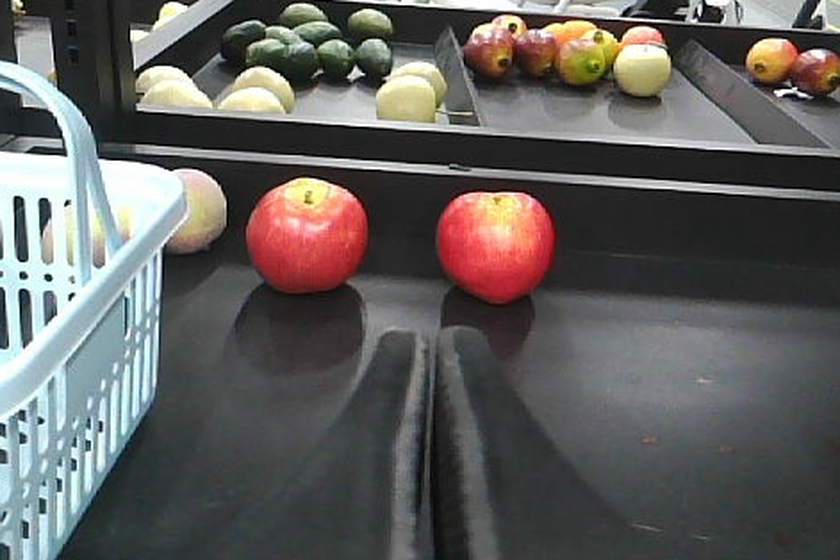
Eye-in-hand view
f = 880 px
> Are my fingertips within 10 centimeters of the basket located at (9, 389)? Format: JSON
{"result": false}
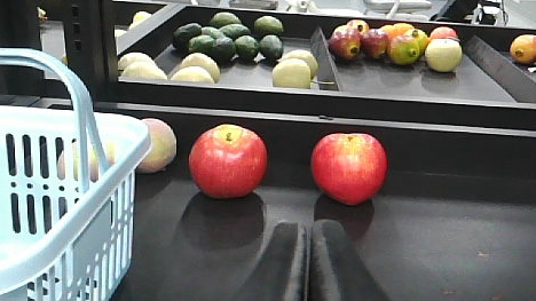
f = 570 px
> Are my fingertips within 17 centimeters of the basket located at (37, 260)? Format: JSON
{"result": false}
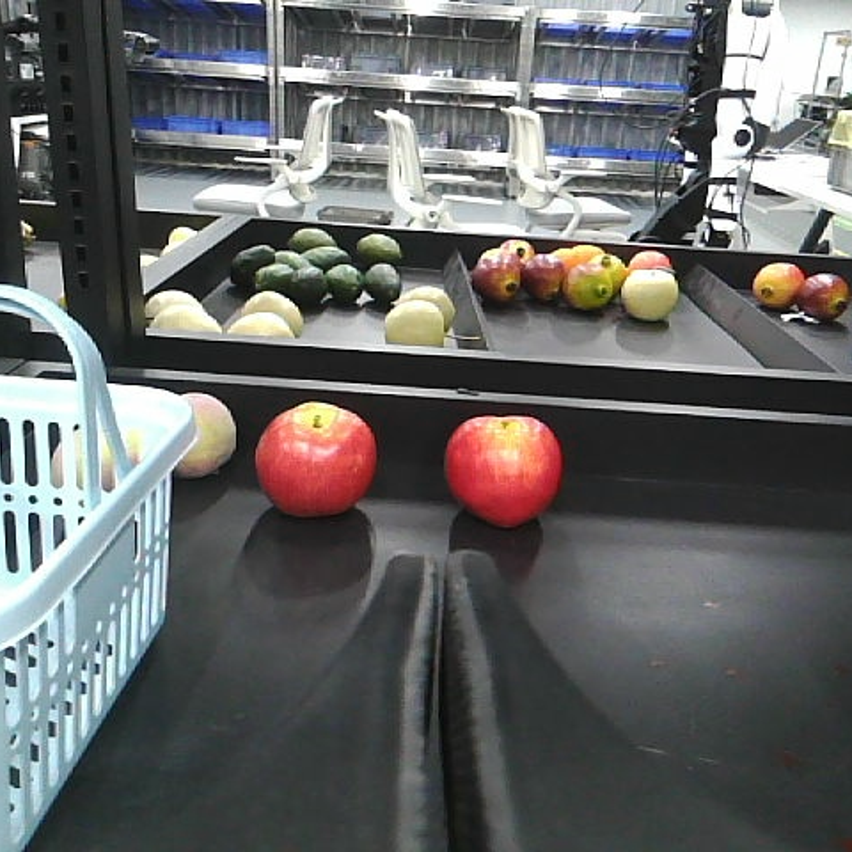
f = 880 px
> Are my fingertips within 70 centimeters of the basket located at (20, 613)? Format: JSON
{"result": true}
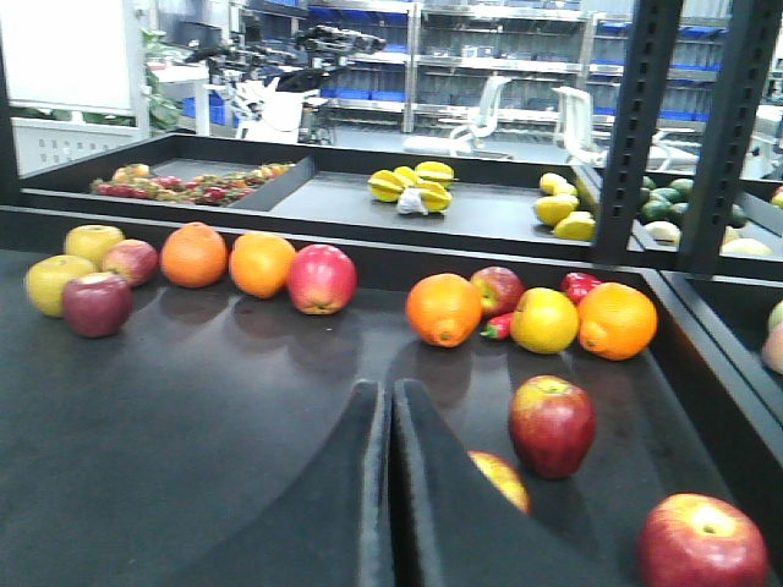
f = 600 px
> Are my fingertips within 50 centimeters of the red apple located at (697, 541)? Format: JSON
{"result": true}
